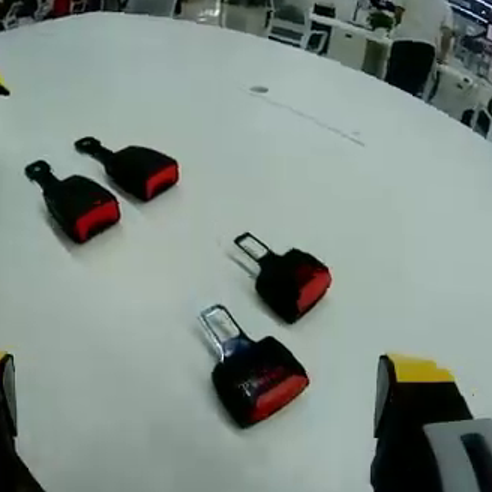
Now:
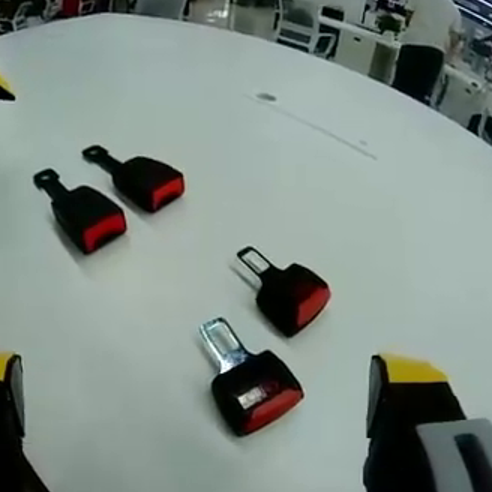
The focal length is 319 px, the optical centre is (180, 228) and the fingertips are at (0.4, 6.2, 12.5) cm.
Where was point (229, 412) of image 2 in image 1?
[232, 402]
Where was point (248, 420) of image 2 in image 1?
[252, 410]
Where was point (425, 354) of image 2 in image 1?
[427, 350]
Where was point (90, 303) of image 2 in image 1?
[85, 291]
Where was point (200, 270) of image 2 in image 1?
[195, 257]
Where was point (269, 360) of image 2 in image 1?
[272, 346]
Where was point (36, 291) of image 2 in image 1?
[30, 281]
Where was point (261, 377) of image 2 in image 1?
[264, 364]
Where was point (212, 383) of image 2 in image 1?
[212, 372]
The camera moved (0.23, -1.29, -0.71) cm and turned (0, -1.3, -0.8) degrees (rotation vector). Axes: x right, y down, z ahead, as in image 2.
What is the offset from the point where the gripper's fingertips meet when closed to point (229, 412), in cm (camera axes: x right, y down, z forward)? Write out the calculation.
Same point in image 1: (232, 402)
Lens distortion: too large to triangulate
Depth ≈ 18.8 cm
Right of the camera ≈ 3.3 cm
Down from the camera ≈ 12.4 cm
From the fingertips = (right, down, depth) − fingertips = (3.3, 12.4, 18.8) − (0.4, 6.2, 12.5) = (2.9, 6.2, 6.3) cm
Between the fingers? no
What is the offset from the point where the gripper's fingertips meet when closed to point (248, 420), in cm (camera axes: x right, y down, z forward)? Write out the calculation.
Same point in image 1: (252, 410)
Lens distortion: too large to triangulate
Depth ≈ 17.9 cm
Right of the camera ≈ 4.4 cm
Down from the camera ≈ 12.7 cm
From the fingertips = (right, down, depth) − fingertips = (4.4, 12.7, 17.9) − (0.4, 6.2, 12.5) = (4.0, 6.5, 5.4) cm
Between the fingers? no
